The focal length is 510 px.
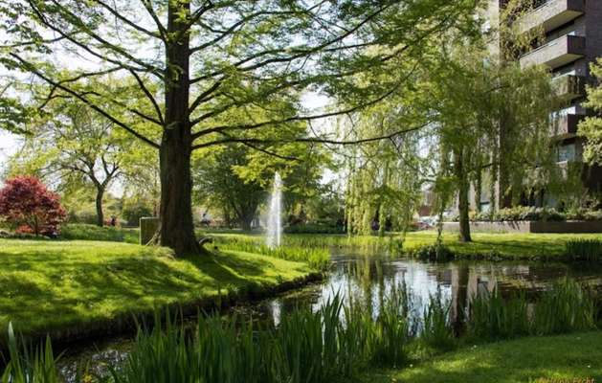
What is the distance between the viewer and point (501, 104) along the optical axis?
2005 centimetres

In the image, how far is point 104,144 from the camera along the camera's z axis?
47.1 feet

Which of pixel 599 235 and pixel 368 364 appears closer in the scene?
pixel 368 364

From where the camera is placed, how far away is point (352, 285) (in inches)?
537

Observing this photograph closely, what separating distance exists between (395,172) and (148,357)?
15.7 m

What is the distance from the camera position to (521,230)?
90.4 feet

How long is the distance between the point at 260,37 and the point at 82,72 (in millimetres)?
4649

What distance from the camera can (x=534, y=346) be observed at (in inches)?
241

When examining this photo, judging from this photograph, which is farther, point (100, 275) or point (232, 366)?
point (100, 275)

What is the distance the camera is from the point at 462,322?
9.16 metres

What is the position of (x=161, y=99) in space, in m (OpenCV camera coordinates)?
(-5.01, -3.31, 18.28)

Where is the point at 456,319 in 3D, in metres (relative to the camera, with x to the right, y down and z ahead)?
(2.87, 2.37, 9.45)

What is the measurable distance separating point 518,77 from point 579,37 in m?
15.6

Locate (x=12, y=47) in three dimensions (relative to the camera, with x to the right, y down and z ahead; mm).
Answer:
(-5466, -2733, 9680)

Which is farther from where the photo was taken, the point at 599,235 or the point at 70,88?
the point at 599,235

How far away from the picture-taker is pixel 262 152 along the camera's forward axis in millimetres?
15586

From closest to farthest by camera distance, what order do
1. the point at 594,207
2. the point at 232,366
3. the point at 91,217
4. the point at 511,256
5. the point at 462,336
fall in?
the point at 232,366 → the point at 462,336 → the point at 511,256 → the point at 594,207 → the point at 91,217

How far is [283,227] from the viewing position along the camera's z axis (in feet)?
142

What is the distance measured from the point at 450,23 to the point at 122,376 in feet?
30.9

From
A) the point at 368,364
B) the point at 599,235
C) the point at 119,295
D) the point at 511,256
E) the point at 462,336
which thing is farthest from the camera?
the point at 599,235

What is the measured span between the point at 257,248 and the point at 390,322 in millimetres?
12346

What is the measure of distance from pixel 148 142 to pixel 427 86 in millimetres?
7416

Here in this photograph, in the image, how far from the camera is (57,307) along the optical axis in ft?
26.9
